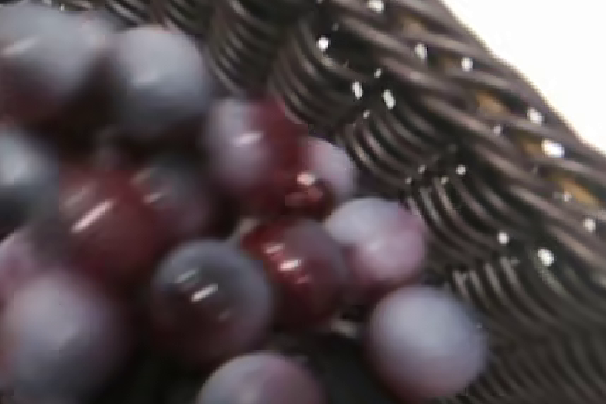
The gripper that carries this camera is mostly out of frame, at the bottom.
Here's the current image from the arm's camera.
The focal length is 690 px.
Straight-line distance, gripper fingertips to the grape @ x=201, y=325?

About 0.030 m

